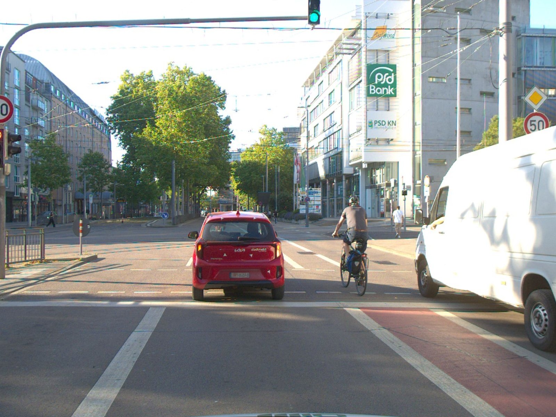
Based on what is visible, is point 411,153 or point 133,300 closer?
point 133,300

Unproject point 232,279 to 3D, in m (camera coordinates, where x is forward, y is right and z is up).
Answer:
(9.13, -0.74, -1.10)

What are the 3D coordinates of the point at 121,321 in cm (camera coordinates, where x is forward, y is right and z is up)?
(789, -221, -151)

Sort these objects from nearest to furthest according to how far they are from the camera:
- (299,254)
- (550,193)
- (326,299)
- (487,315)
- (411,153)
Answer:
(550,193) → (487,315) → (326,299) → (299,254) → (411,153)

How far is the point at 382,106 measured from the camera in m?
66.4

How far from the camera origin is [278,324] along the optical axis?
302 inches

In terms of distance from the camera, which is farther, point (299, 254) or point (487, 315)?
point (299, 254)

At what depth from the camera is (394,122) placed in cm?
6609

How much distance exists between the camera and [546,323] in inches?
259

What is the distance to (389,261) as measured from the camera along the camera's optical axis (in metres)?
18.3

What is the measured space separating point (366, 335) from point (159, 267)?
882 cm

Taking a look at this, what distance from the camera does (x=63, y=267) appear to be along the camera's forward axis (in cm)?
1474

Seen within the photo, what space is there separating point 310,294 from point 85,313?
4009 mm

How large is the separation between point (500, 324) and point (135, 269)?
9.53 metres

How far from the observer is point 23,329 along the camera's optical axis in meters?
7.24

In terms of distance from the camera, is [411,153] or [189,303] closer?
[189,303]

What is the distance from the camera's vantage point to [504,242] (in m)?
7.58

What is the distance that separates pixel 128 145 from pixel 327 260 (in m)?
65.6

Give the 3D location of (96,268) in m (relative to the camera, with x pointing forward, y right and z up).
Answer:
(14.75, -4.79, -1.50)

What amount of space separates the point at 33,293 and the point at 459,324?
24.4 feet

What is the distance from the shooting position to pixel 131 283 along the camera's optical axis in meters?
11.8

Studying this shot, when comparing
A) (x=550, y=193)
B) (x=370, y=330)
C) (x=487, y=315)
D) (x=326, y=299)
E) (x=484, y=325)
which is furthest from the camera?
(x=326, y=299)

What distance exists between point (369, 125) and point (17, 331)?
61.3 m
